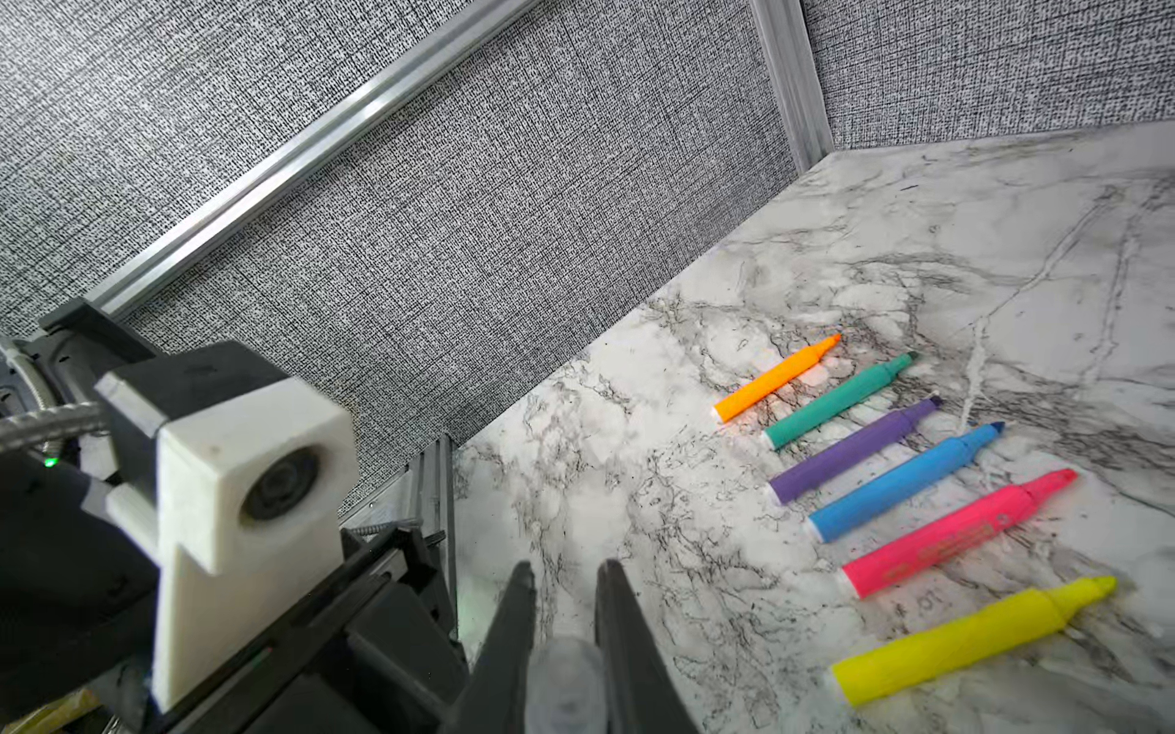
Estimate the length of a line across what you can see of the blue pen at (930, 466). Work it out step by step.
Actual size ≈ 11.9 cm
Opposite edges: (813, 532), (1004, 425)
Size in pixels = √((1004 - 813)² + (532 - 425)²) = 219 px
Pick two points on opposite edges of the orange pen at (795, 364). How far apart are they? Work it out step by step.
Actual size ≈ 12.1 cm
Opposite edges: (716, 416), (841, 335)
Size in pixels = √((841 - 716)² + (416 - 335)²) = 149 px
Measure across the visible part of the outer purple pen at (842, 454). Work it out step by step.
Actual size ≈ 11.7 cm
Opposite edges: (774, 493), (941, 400)
Size in pixels = √((941 - 774)² + (493 - 400)²) = 191 px
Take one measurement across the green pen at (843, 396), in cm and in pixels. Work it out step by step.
Actual size ≈ 11.9 cm
Opposite edges: (766, 442), (916, 354)
Size in pixels = √((916 - 766)² + (442 - 354)²) = 174 px
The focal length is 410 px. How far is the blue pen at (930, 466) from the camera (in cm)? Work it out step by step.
Distance = focal length × actual size / size in pixels = 410 × 11.9 / 219 = 22.3 cm
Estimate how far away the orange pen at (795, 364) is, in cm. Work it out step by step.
Distance = focal length × actual size / size in pixels = 410 × 12.1 / 149 = 33.3 cm
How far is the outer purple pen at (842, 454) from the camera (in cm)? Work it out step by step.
Distance = focal length × actual size / size in pixels = 410 × 11.7 / 191 = 25.1 cm
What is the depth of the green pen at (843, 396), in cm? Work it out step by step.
Distance = focal length × actual size / size in pixels = 410 × 11.9 / 174 = 28.0 cm
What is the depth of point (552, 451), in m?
0.462
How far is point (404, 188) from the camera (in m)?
0.532
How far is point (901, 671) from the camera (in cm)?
18.4
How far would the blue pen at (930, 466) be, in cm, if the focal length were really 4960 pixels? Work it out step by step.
Distance = focal length × actual size / size in pixels = 4960 × 11.9 / 219 = 269.5 cm
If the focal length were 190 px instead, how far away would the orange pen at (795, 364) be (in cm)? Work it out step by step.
Distance = focal length × actual size / size in pixels = 190 × 12.1 / 149 = 15.4 cm
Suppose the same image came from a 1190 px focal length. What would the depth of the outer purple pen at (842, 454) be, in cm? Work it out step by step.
Distance = focal length × actual size / size in pixels = 1190 × 11.7 / 191 = 72.9 cm
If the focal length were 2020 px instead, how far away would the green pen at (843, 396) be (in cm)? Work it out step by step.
Distance = focal length × actual size / size in pixels = 2020 × 11.9 / 174 = 138.1 cm
